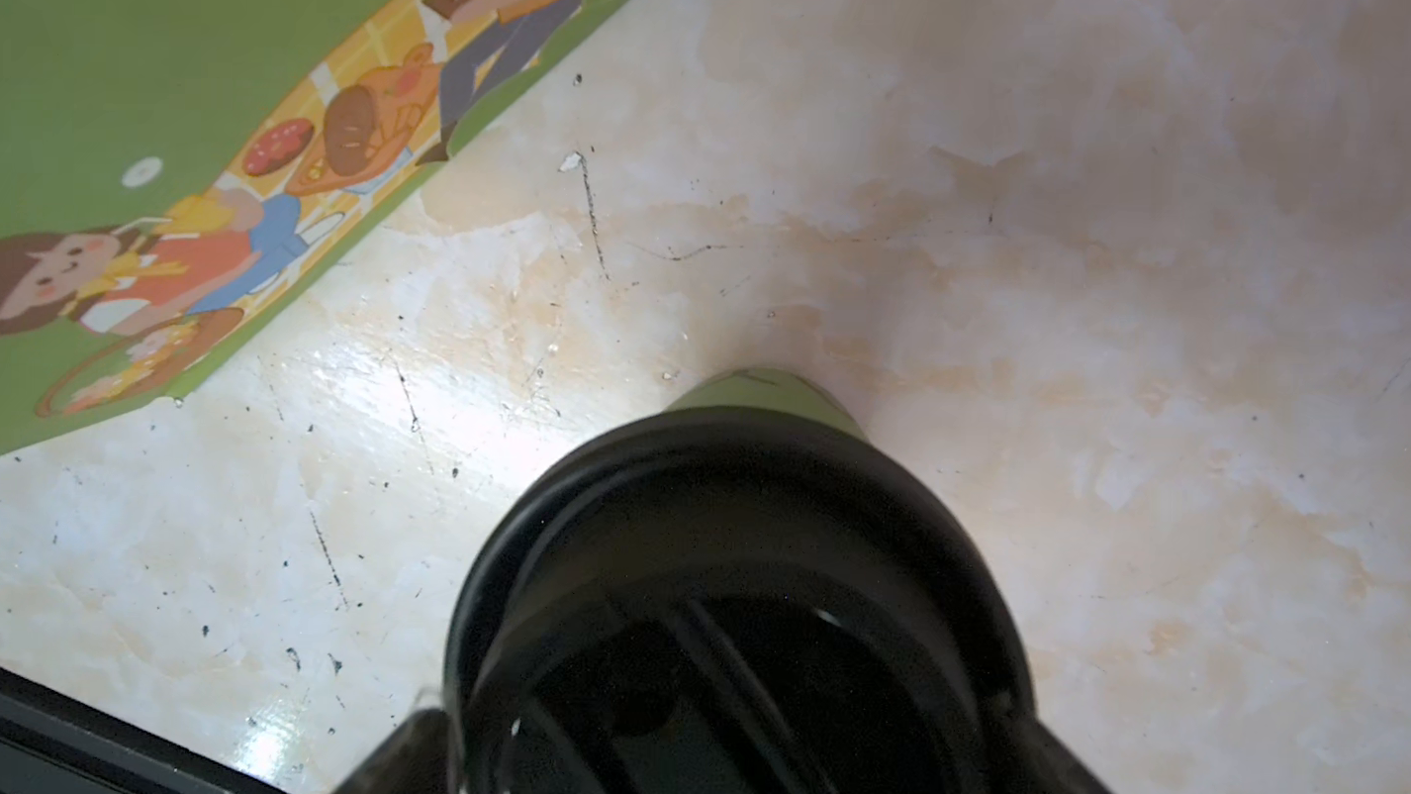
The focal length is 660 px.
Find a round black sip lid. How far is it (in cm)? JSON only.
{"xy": [834, 652], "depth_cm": 8.1}
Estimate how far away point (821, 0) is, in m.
0.182
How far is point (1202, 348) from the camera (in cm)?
19.9
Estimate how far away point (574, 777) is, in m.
0.084
